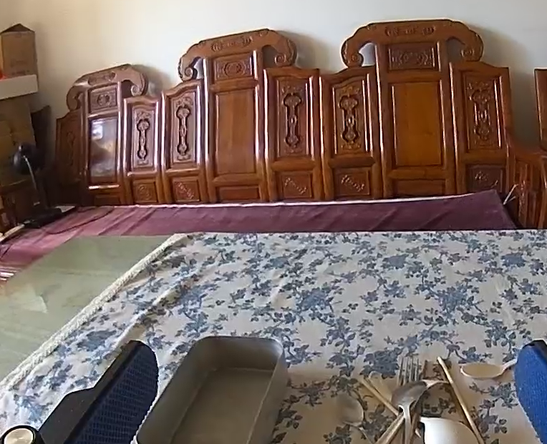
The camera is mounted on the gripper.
Looking at this photo, what's the depth of the point at (x=18, y=15)?
Options: 1.12 meters | 2.06 meters
Answer: 2.06 meters
Is the distance from the camera to the point at (x=386, y=244) greater than the distance to the point at (x=387, y=168)?
Options: Yes | No
Answer: No
How far is the point at (x=386, y=244) away from the point at (x=462, y=29)?
Options: 0.98 meters | 2.15 meters
Answer: 0.98 meters
Which one's nearer, the point at (x=125, y=206) or the point at (x=329, y=106)?
Options: the point at (x=125, y=206) | the point at (x=329, y=106)
Answer: the point at (x=329, y=106)
